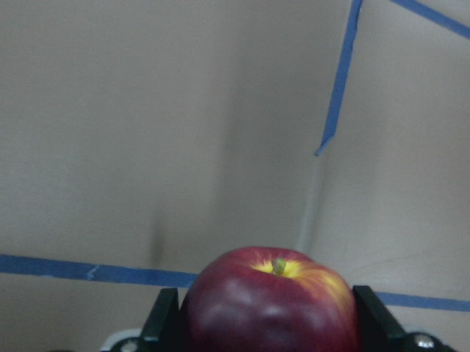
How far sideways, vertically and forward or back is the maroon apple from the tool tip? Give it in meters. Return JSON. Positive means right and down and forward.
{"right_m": -0.003, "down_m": -0.014, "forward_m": -0.027}
